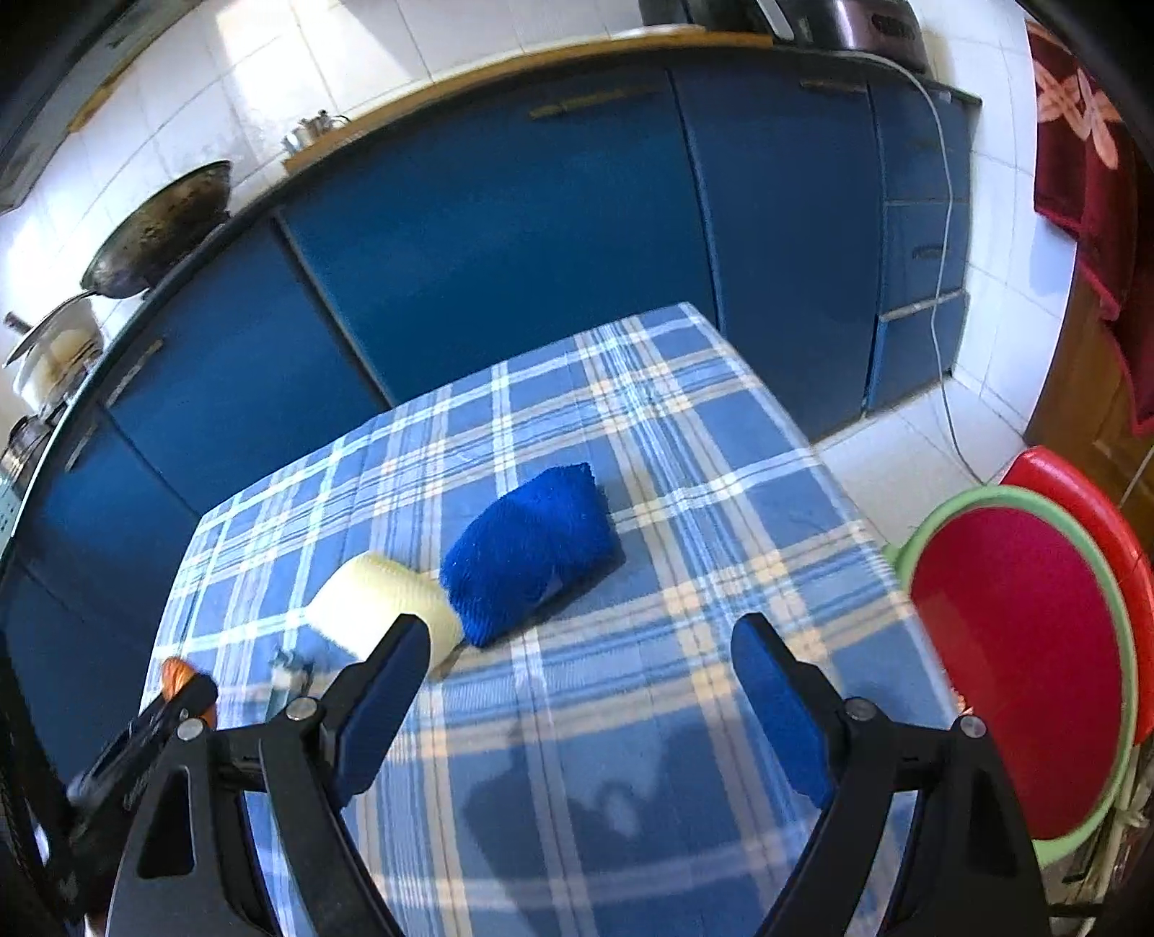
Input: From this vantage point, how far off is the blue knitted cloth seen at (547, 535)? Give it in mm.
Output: Roughly 177 mm
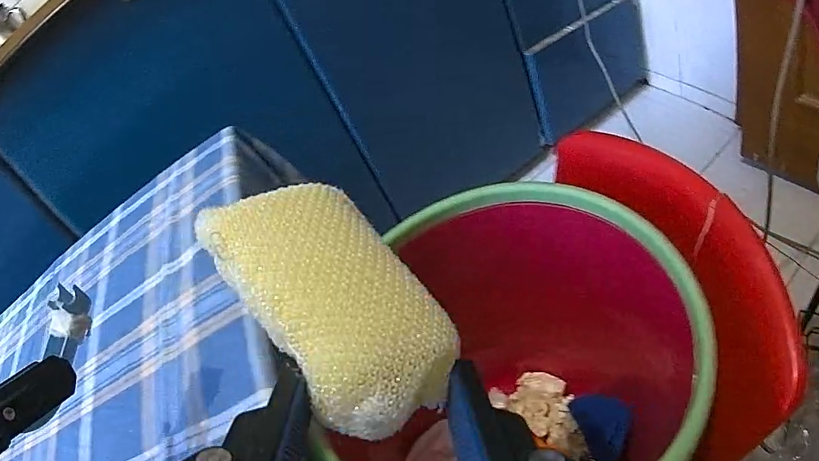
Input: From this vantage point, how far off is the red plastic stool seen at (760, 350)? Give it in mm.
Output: Roughly 193 mm
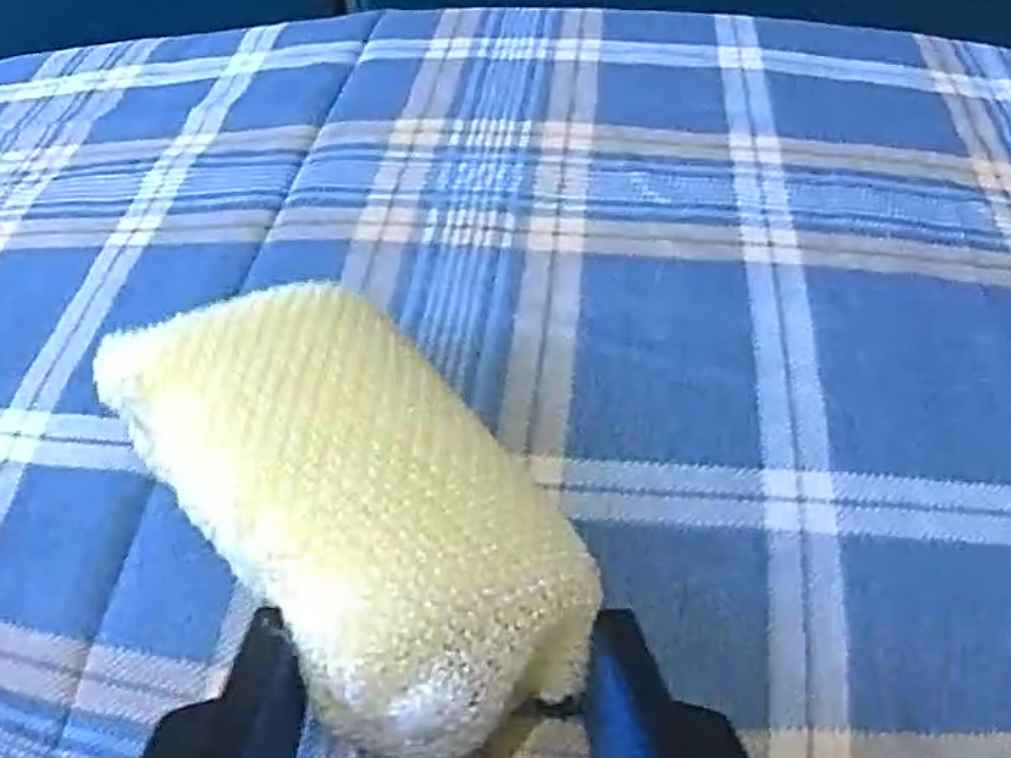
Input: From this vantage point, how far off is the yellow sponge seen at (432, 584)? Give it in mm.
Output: Roughly 114 mm
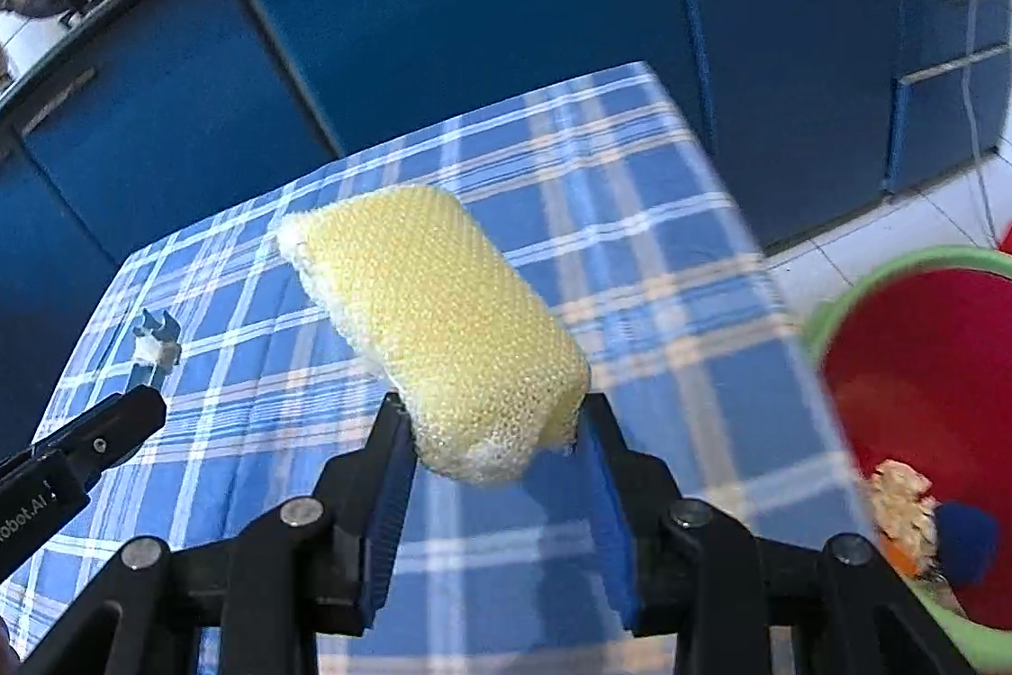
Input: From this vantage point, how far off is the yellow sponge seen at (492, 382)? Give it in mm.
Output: Roughly 116 mm
